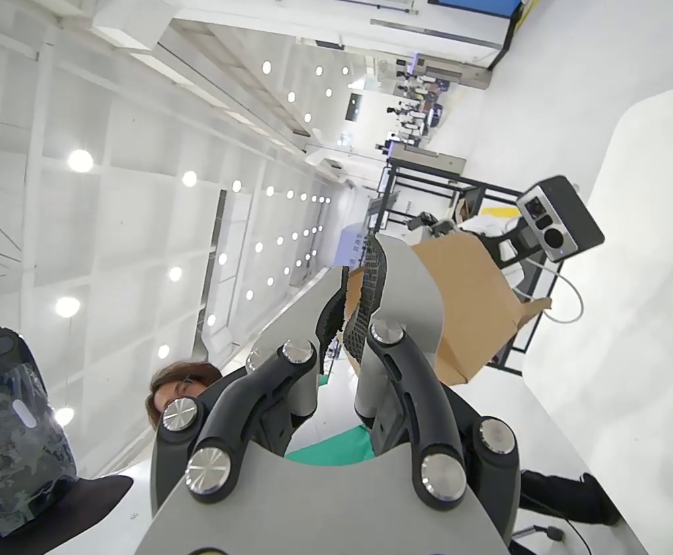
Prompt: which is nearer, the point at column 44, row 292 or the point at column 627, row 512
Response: The point at column 627, row 512

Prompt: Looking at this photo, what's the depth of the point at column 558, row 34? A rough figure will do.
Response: Approximately 2.2 m

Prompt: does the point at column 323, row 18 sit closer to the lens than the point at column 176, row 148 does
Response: Yes

